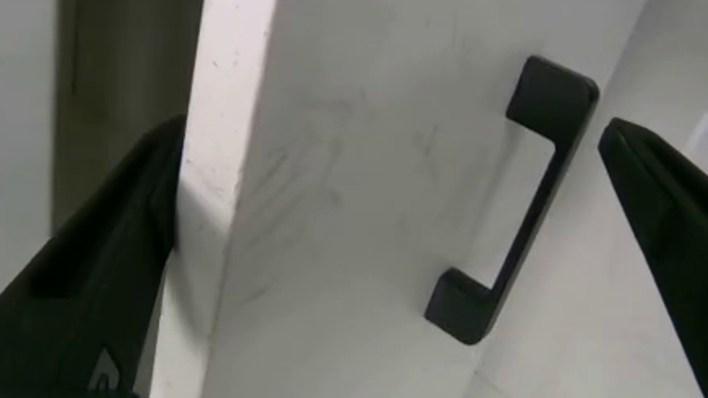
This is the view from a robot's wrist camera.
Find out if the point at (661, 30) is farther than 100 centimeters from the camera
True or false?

False.

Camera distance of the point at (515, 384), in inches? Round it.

26

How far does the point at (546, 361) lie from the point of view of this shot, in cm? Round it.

64

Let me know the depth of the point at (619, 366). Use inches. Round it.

23

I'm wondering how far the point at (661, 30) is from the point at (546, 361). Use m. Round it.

0.39

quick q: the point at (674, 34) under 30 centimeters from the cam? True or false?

False.

